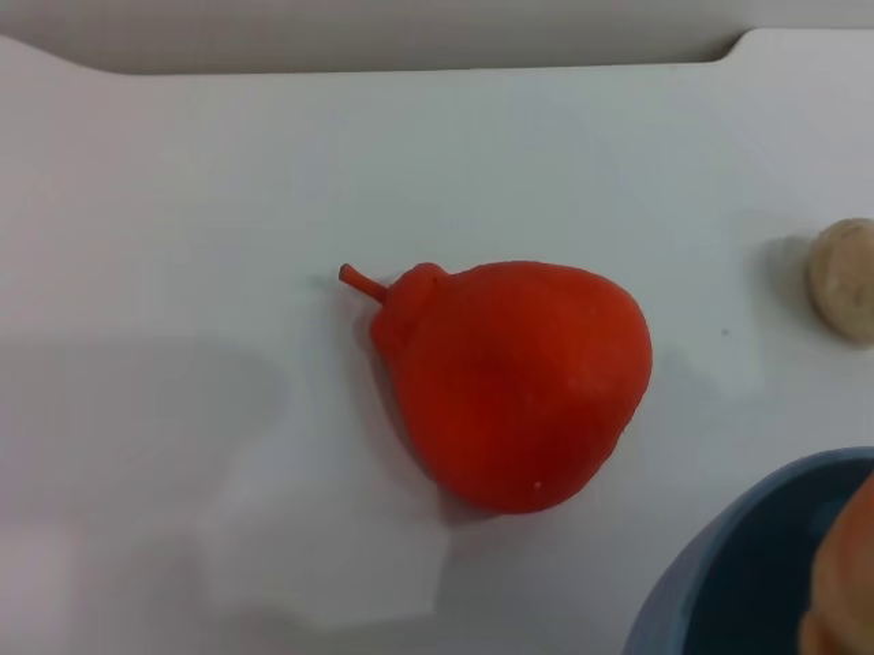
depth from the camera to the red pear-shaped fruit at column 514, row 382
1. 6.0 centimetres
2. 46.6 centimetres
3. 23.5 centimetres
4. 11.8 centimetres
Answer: 3. 23.5 centimetres
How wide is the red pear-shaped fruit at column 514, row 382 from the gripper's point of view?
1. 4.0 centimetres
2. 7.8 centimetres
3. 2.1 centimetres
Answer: 2. 7.8 centimetres
